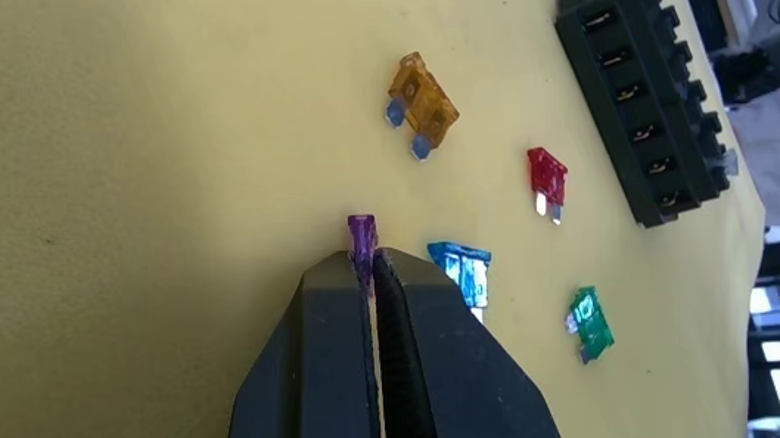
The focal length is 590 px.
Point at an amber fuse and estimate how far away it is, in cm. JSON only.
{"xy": [420, 102], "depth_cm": 12.5}
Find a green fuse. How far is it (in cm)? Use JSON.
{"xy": [590, 323], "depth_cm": 16.4}
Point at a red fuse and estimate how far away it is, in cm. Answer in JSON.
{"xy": [547, 179], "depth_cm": 16.7}
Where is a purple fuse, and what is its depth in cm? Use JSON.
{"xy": [360, 238], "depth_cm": 10.1}
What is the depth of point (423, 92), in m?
0.126
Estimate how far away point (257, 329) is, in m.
0.085
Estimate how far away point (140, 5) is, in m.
0.086
